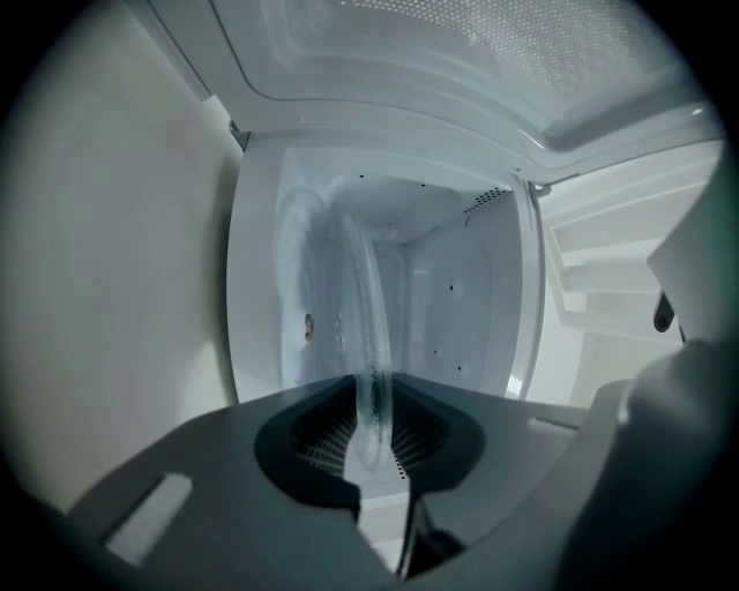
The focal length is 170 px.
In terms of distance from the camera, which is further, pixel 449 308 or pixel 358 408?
pixel 449 308

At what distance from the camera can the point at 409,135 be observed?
3.27 inches

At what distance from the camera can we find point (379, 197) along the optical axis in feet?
0.583

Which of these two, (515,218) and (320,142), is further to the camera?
(515,218)

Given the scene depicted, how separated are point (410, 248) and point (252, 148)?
0.970ft

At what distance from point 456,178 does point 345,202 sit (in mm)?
120

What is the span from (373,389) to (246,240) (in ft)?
0.358

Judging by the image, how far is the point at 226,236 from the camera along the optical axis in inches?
3.93

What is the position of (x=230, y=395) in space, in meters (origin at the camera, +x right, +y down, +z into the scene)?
(-0.103, 0.077, 0.099)

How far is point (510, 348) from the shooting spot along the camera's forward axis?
11.6 centimetres

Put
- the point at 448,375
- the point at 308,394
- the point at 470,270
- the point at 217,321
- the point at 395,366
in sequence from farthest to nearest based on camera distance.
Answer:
the point at 395,366 > the point at 448,375 > the point at 470,270 > the point at 217,321 > the point at 308,394

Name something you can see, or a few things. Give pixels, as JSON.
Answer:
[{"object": "glass turntable plate", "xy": [364, 294]}]

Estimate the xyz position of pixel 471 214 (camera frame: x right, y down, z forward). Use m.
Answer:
(0.109, -0.083, 0.158)

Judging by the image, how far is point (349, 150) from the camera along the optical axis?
9.3 cm

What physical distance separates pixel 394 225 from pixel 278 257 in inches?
8.83

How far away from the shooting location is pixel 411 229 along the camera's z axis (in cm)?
26.6

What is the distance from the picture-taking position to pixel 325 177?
0.121 meters

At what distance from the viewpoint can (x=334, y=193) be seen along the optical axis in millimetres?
157
